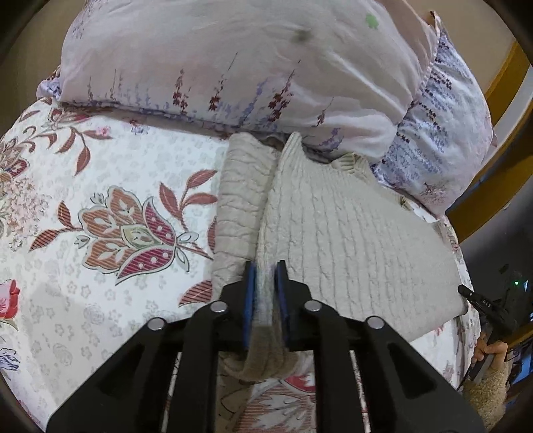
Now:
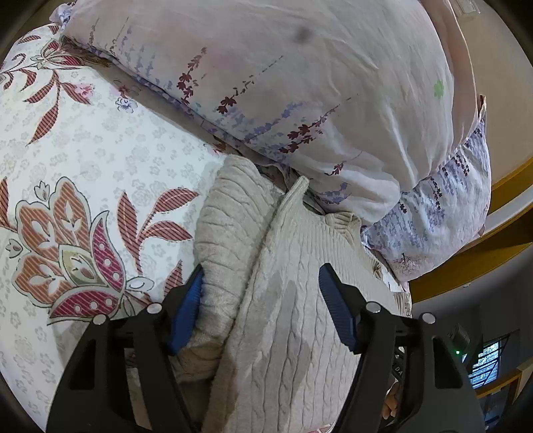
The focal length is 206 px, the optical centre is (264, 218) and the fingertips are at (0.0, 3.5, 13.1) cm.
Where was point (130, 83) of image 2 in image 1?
[136, 115]
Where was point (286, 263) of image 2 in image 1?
[299, 198]
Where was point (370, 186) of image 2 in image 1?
[357, 123]
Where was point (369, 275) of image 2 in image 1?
[396, 209]
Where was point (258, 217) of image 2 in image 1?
[265, 171]
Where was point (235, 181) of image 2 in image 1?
[239, 149]
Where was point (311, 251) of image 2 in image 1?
[322, 188]
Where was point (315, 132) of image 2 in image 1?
[287, 96]
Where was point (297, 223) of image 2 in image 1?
[302, 169]
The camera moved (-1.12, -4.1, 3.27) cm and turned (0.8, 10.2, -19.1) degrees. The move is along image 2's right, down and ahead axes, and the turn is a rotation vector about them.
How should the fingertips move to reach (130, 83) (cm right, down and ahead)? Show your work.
Same point in image 1: (136, 115)
Lens distortion: too large to triangulate
Estimated depth ≈ 12.2 cm
Right of the camera ≈ -11.8 cm
Down from the camera ≈ -11.9 cm
From the fingertips = (right, down, depth) - fingertips = (-11.8, -11.9, 12.2) - (0.0, 3.5, 13.1) = (-11.8, -15.4, -0.9) cm
Between the fingers? no
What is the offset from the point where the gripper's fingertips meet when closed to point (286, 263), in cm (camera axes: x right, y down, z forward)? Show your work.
Same point in image 1: (299, 198)
Lens distortion: small
Without the rotation = (299, 198) rotated by (-0.8, -10.2, 19.1) degrees = (267, 207)
Shift in y = 207 - 263 = -56 px
Pixels from centre = 207 - 218 = -11 px
Depth = (focal length · move down - pixels from centre · move ahead) / shift = (206 · (-4.1) - (-11) · 3.27) / (-56) = (-844.6 - (-35.97)) / (-56) = -808.63 / (-56) = 14.4 cm
Right of the camera = (x - centre x) · depth / focal length = (286 - 264) · 14.4 / 206 = 1.5 cm
Down from the camera = (y - centre y) · depth / focal length = (263 - 218) · 14.4 / 206 = 3.1 cm
From the fingertips = (right, down, depth) - fingertips = (1.5, 3.1, 14.4) - (0.0, 3.5, 13.1) = (1.5, -0.4, 1.3) cm
Between the fingers? maybe
